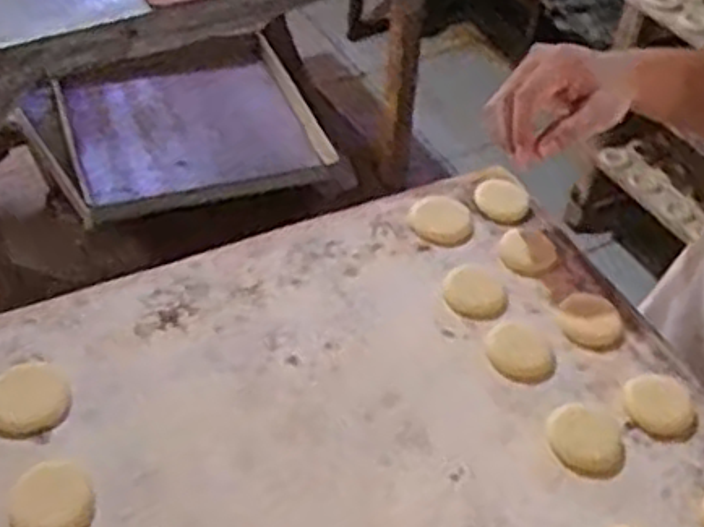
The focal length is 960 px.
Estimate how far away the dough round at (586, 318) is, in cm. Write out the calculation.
Edge pixels: (557, 322), (624, 323)
True size: about 5.2 cm
Apparent size = sqrt((624 - 557)^2 + (323 - 322)^2) = 67 px
Distance = focal length * true size / apparent size = 960 * 5.2 / 67 = 74.5 cm
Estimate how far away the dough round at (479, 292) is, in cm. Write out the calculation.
Edge pixels: (442, 292), (507, 292)
True size: about 5.2 cm
Apparent size = 507 - 442 = 65 px
Distance = focal length * true size / apparent size = 960 * 5.2 / 65 = 76.8 cm
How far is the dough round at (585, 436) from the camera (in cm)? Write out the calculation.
Edge pixels: (547, 440), (623, 440)
True size: about 5.4 cm
Apparent size = 623 - 547 = 76 px
Distance = focal length * true size / apparent size = 960 * 5.4 / 76 = 68.2 cm
